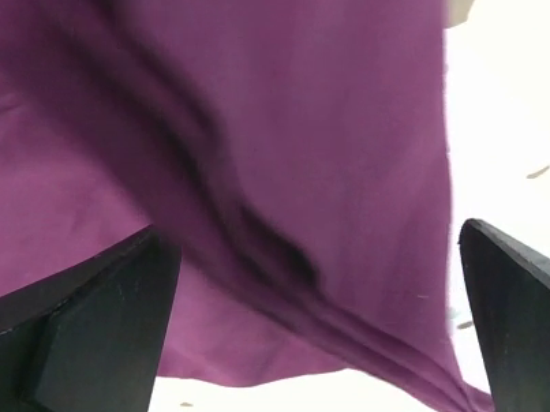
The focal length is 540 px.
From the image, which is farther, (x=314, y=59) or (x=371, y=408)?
(x=371, y=408)

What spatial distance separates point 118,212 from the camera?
0.198 meters

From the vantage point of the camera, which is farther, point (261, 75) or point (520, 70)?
point (520, 70)

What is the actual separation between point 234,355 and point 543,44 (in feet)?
0.615

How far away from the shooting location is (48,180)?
7.42 inches

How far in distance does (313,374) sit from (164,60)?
18.6cm

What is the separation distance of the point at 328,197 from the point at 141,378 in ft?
0.339

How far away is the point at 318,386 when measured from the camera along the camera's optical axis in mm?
312

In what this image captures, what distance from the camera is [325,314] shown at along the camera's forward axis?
23.4 centimetres

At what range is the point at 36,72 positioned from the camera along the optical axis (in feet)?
0.535

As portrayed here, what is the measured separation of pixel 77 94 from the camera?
169mm

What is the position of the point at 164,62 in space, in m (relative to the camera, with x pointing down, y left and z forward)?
(-0.044, 0.034, 0.165)

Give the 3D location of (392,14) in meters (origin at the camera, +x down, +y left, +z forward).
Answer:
(-0.063, -0.038, 0.169)

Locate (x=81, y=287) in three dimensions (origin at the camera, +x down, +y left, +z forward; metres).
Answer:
(0.014, 0.034, 0.099)

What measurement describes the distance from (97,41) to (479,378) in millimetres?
295

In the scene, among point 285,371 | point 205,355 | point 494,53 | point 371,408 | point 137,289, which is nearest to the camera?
point 137,289

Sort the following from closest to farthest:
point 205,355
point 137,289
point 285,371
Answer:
point 137,289, point 205,355, point 285,371

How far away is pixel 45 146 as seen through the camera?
7.03 inches

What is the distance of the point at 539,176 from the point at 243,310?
0.146 meters

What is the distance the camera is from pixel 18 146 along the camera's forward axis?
0.584 feet

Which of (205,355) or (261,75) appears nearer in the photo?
(261,75)

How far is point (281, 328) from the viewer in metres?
0.246

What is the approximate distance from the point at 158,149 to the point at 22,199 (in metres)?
0.052
